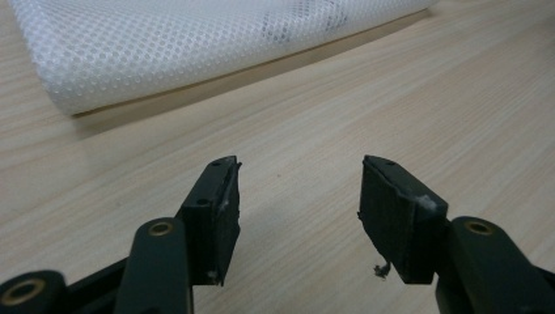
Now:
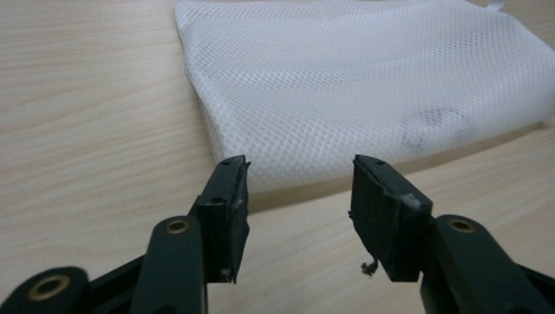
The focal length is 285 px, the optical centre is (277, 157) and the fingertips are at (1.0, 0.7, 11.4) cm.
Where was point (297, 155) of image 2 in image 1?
[140, 61]
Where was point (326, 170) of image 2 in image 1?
[180, 74]
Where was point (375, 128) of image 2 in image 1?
[234, 23]
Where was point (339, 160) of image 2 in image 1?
[194, 62]
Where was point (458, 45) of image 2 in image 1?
out of view
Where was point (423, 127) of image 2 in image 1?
[286, 16]
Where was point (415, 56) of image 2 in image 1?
out of view
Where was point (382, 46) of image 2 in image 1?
out of view
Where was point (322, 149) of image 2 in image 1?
[173, 52]
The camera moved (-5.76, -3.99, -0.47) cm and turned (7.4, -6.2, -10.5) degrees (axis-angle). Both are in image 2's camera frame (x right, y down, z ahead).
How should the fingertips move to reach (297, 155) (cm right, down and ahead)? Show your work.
Match in image 1: (140, 61)
Lens distortion: small
Corrected for the turn = (140, 61) rotated by (-7.4, 6.2, 10.5) degrees = (195, 85)
Parallax in x = 195 − 297 = -102 px
Pixels from centre = 195 − 277 = -82 px
Depth = (focal length × move right − pixels from centre × move ahead) ÷ parallax = (285 × (-5.76) − (-82) × (-0.47)) ÷ (-102) = (-1641.6 − 38.54) ÷ (-102) = -1680.14 ÷ (-102) = 16.5 cm
Right of the camera = (x − centre x) × depth ÷ focal length = (297 − 277) × 16.5 ÷ 285 = 1.2 cm
Down from the camera = (y − centre y) × depth ÷ focal length = (155 − 157) × 16.5 ÷ 285 = -0.1 cm
Offset = (right, down, depth) − fingertips = (1.2, -0.1, 16.5) − (1.0, 0.7, 11.4) = (0.2, -0.8, 5.1) cm
If I closed now, would that point be between the fingertips? no
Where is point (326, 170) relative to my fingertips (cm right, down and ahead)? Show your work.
Match in image 1: (180, 74)
Lens distortion: small
Corrected for the turn = (180, 74) rotated by (-7.4, 6.2, 10.5) degrees = (228, 102)
Parallax in x = 228 − 326 = -98 px
Pixels from centre = 228 − 277 = -49 px
Depth = (focal length × move right − pixels from centre × move ahead) ÷ parallax = (285 × (-5.76) − (-49) × (-0.47)) ÷ (-98) = (-1641.6 − 23.03) ÷ (-98) = -1664.63 ÷ (-98) = 17.0 cm
Right of the camera = (x − centre x) × depth ÷ focal length = (326 − 277) × 17.0 ÷ 285 = 2.9 cm
Down from the camera = (y − centre y) × depth ÷ focal length = (170 − 157) × 17.0 ÷ 285 = 0.8 cm
Offset = (right, down, depth) − fingertips = (2.9, 0.8, 17.0) − (1.0, 0.7, 11.4) = (1.9, 0.1, 5.6) cm
If I closed now, would that point be between the fingertips? no
